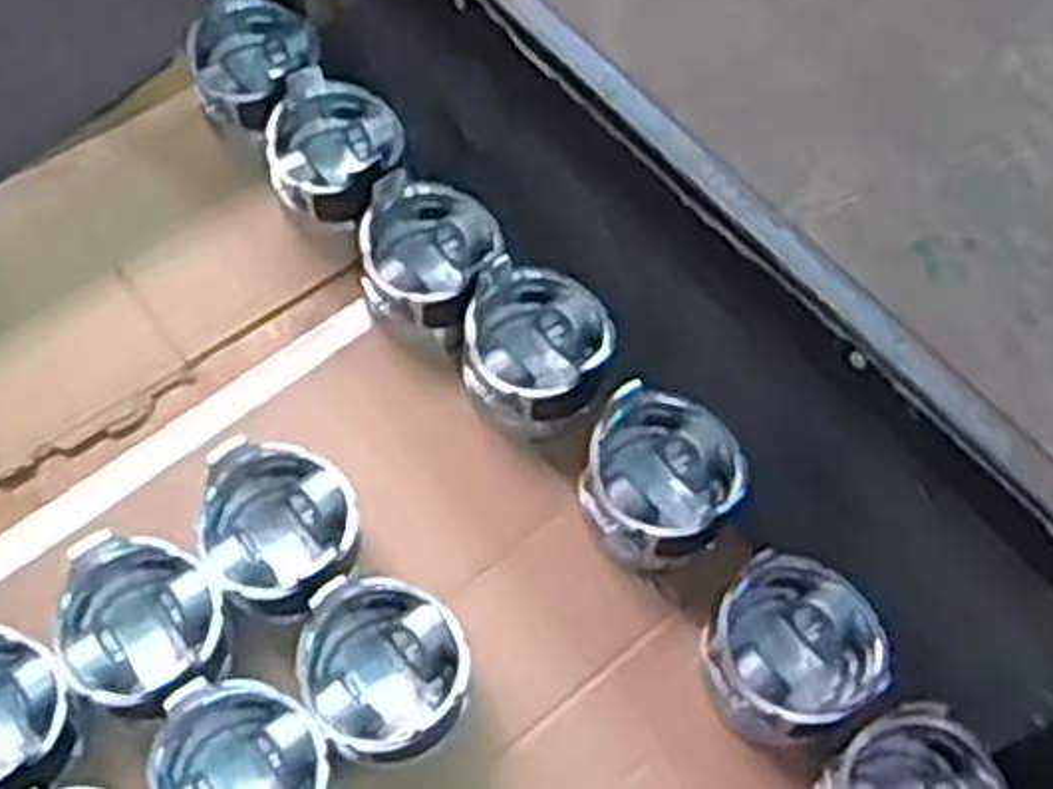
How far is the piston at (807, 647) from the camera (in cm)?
67.4
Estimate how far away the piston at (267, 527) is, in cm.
69.3
